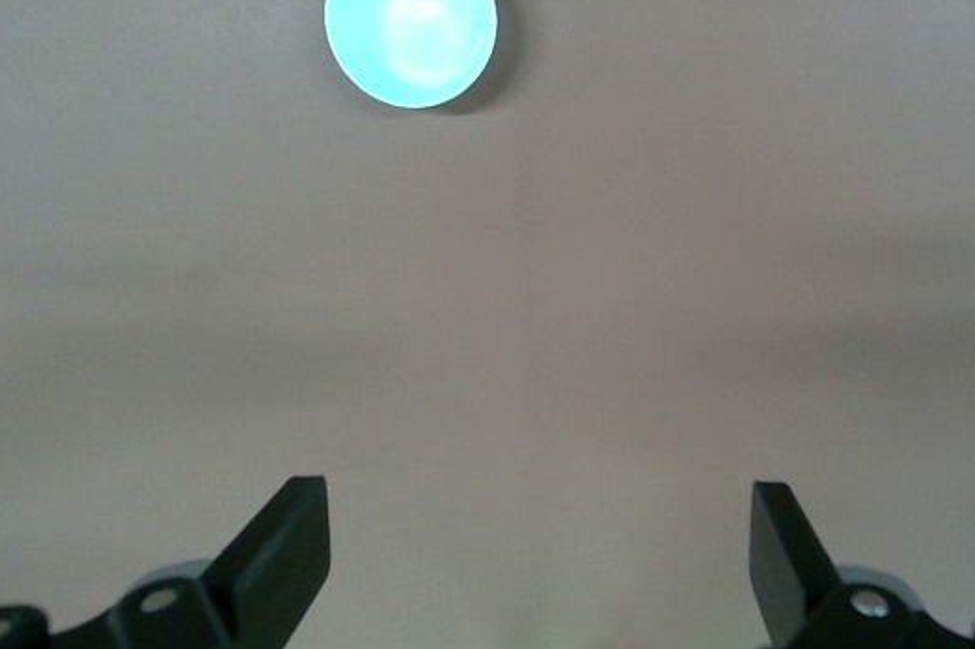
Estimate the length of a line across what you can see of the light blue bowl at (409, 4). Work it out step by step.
Real size ≈ 11.9 cm
Opposite edges: (325, 17), (496, 17)
Size in the image = 496 - 325 = 171 px
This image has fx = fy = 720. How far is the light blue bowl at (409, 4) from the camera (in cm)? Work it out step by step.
Distance from the camera = focal length × real size / size in the image = 720 × 11.9 / 171 = 50.1 cm
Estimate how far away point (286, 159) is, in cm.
56.4
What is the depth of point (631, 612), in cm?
64.2
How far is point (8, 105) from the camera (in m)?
0.560
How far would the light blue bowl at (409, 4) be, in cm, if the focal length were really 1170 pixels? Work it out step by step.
Distance from the camera = focal length × real size / size in the image = 1170 × 11.9 / 171 = 81.4 cm
